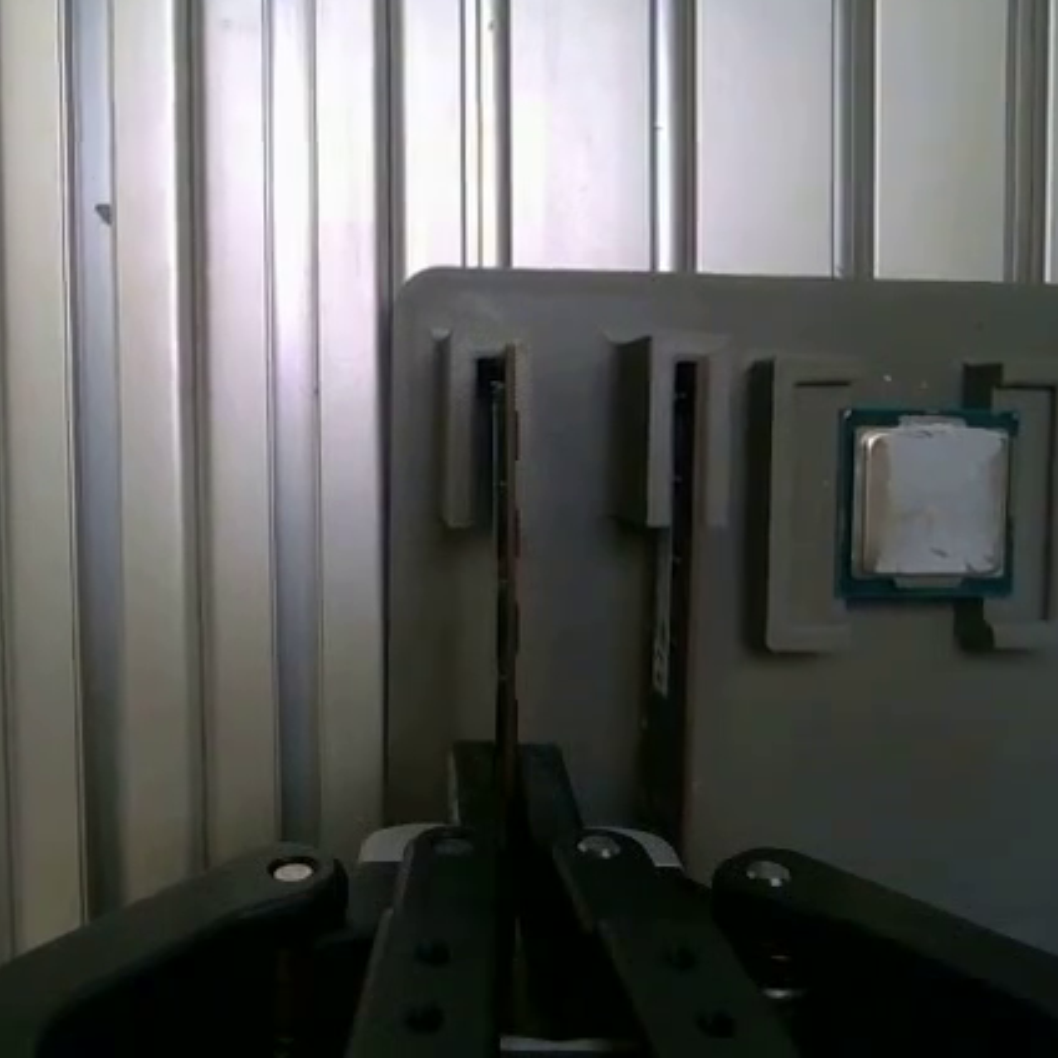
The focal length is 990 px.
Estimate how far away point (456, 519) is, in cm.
19.0
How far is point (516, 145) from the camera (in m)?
0.200
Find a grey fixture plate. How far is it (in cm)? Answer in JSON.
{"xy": [962, 772], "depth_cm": 20.6}
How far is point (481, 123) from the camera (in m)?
0.199
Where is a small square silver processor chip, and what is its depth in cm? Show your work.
Pixel: (927, 474)
Edges: (927, 583), (932, 417)
Apparent size = √((932 − 927)² + (583 − 417)²) = 166 px
Physical size ≈ 3.2 cm
Distance = focal length × physical size / apparent size = 990 × 3.2 / 166 = 19.1 cm
